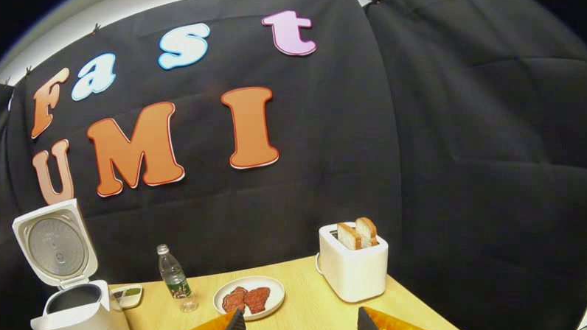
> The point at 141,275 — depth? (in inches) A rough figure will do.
about 27 in
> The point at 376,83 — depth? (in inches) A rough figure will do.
about 34 in
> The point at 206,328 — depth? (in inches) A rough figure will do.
about 4 in
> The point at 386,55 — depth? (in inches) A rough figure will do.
about 35 in
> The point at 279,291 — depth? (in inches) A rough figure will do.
about 21 in
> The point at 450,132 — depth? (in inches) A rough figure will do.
about 26 in
